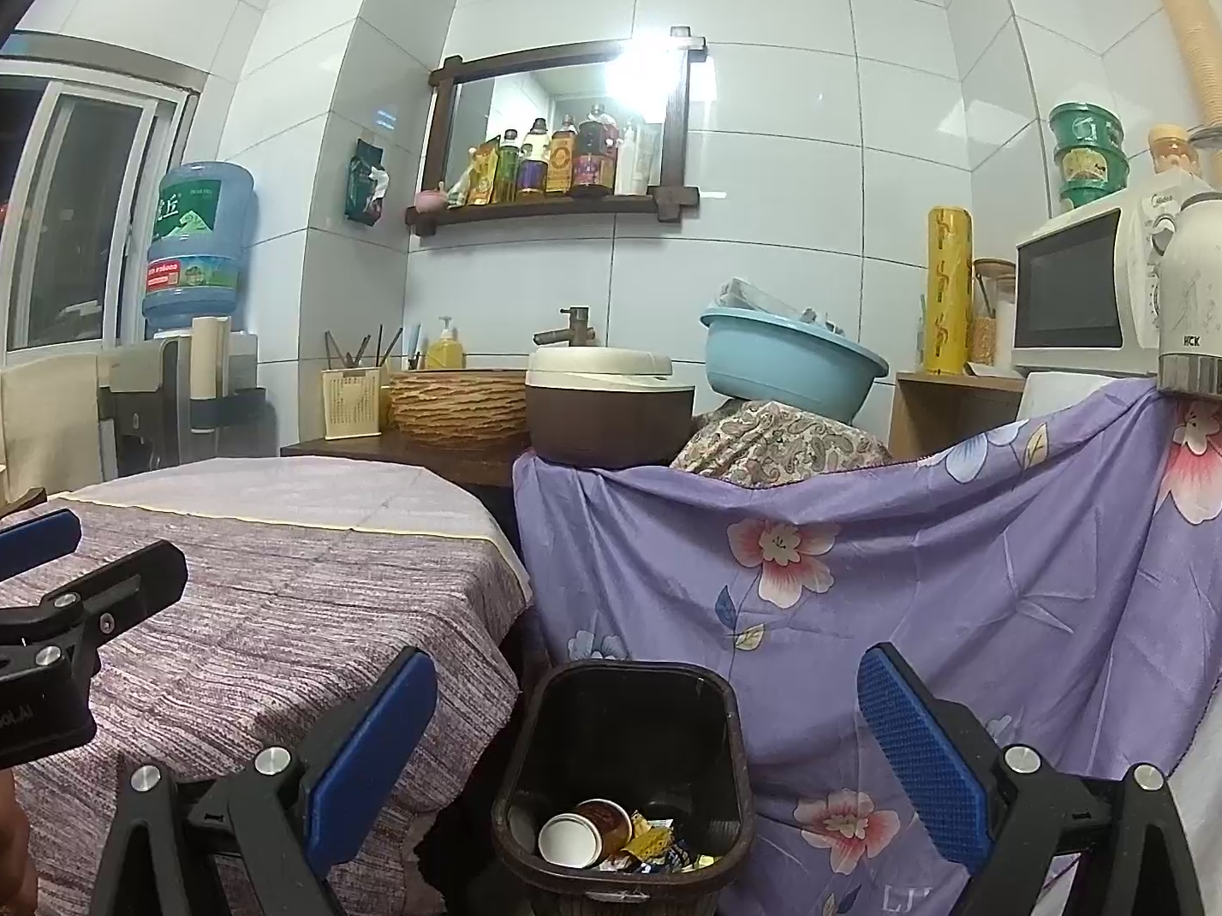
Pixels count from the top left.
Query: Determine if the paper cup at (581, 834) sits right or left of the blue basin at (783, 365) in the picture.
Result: left
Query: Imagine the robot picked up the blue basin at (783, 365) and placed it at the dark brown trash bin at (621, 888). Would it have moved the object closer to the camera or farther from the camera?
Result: closer
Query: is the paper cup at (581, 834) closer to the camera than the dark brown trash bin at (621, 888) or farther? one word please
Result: farther
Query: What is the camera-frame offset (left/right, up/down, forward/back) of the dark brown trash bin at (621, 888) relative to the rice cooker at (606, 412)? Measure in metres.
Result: right by 0.041 m; down by 0.401 m; back by 0.466 m
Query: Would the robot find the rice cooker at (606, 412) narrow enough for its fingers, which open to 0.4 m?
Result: yes
